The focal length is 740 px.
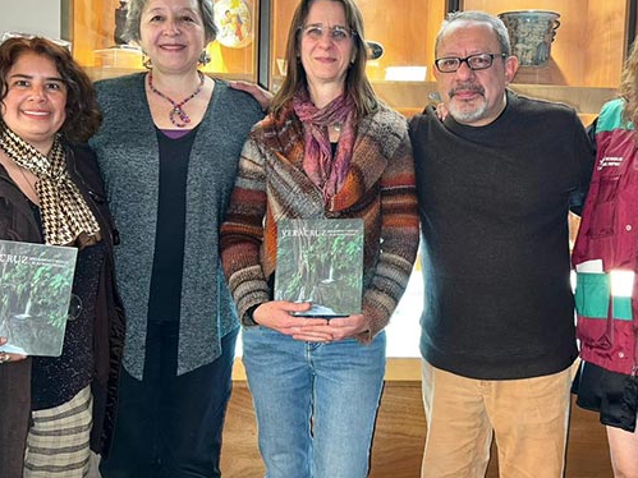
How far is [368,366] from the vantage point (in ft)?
5.60

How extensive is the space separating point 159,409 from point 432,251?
0.77m

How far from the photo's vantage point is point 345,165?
167cm

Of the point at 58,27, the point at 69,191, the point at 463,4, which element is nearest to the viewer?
the point at 69,191

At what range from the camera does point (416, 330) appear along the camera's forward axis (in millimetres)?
2589

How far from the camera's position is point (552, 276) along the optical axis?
174 centimetres

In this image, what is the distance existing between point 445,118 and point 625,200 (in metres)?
0.48

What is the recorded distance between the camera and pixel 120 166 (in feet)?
5.74

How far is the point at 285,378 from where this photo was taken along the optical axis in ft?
5.67

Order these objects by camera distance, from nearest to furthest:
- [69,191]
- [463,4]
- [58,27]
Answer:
[69,191] < [463,4] < [58,27]

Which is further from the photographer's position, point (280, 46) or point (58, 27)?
point (58, 27)

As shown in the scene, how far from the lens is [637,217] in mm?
1583

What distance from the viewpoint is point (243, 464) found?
8.22 feet

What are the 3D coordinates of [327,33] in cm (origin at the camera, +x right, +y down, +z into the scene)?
(2, -47, 167)

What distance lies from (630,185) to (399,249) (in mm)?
535

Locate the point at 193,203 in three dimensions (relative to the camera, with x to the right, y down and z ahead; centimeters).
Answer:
(-29, -8, 174)

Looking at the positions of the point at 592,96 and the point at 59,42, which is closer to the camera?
the point at 59,42

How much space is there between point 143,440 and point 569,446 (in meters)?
1.48

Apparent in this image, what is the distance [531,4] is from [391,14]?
22.9 inches

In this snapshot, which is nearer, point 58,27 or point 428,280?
point 428,280

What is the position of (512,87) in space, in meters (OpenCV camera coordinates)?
(0.74, -0.58, 2.79)

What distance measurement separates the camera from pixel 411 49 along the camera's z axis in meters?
2.96

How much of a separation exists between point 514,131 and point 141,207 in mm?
896
